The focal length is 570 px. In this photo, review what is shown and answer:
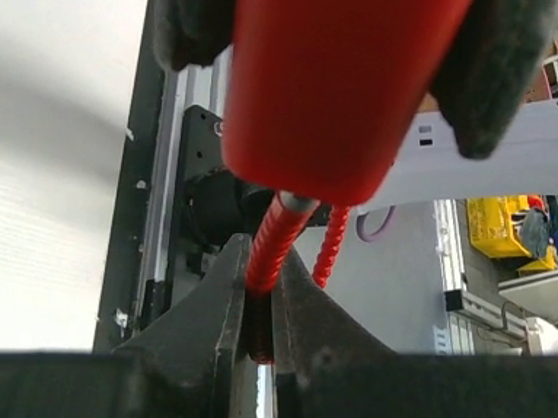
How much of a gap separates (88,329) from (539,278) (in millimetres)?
3001

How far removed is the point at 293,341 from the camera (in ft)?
0.26

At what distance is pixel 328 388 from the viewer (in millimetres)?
37

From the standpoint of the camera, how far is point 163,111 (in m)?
0.52

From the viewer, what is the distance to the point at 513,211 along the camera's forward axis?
3015mm

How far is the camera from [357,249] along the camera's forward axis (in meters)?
0.68

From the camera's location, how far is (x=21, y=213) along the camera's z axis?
37.5cm

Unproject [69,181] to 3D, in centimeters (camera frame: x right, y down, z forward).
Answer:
(-15.2, -2.0, 40.9)

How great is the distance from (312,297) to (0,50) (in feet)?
1.24

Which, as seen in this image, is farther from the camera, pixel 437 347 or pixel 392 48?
pixel 437 347

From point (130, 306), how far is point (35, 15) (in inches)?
9.27

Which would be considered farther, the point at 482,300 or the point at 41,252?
the point at 482,300

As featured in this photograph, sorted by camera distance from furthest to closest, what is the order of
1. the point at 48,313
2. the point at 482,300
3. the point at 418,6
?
the point at 482,300, the point at 48,313, the point at 418,6

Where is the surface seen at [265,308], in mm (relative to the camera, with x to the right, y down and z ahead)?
(-2, 18, 105)

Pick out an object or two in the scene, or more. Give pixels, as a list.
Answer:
- red cable lock (363,32)
- coiled red cable (271,236)

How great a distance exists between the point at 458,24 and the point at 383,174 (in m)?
0.02

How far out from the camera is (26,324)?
362 mm

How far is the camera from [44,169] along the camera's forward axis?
0.40 meters
